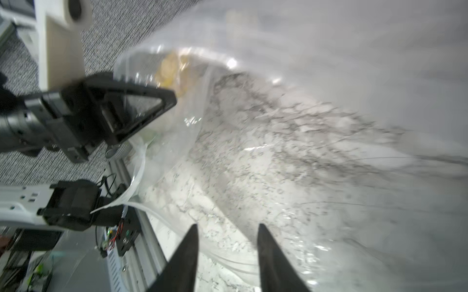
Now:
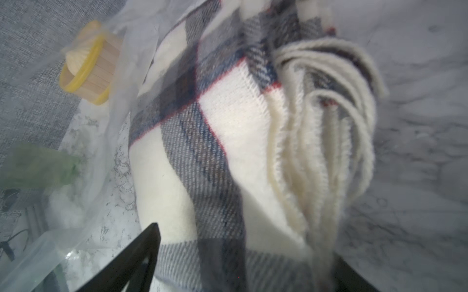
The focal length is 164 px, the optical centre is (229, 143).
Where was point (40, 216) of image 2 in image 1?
[124, 171]
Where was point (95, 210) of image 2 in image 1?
[169, 167]
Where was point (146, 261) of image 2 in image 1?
on the gripper
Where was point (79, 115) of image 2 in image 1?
hidden
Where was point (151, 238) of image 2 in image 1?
on the gripper
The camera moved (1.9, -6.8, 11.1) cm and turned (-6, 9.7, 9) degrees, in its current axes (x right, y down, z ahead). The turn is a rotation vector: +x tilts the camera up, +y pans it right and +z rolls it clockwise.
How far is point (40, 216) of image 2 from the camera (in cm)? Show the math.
Match in image 1: (124, 171)
Lens distortion: small
Without the rotation = (124, 171) rotated by (6, -9.7, -9) degrees = (88, 176)
Disparity in x = 88 − 40 = 48 px
Pixels from centre = 88 − 229 = -141 px
Depth = (focal length × move right − pixels from centre × move ahead) ÷ disparity = (164 × 1.9 − (-141) × 11.1) ÷ 48 = (311.6 − (-1565.1)) ÷ 48 = 1876.7 ÷ 48 = 39.1 cm
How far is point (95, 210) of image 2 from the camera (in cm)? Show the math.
Match in image 1: (169, 167)
Lens distortion: small
Without the rotation = (169, 167) rotated by (6, -9.7, -9) degrees = (140, 163)
Disparity in y = 163 − 210 = -47 px
Pixels from centre = 163 − 143 = 20 px
Depth = (focal length × move down − pixels from centre × move ahead) ÷ disparity = (164 × (-6.8) − 20 × 11.1) ÷ (-47) = (-1115.2 − 222) ÷ (-47) = -1337.2 ÷ (-47) = 28.5 cm
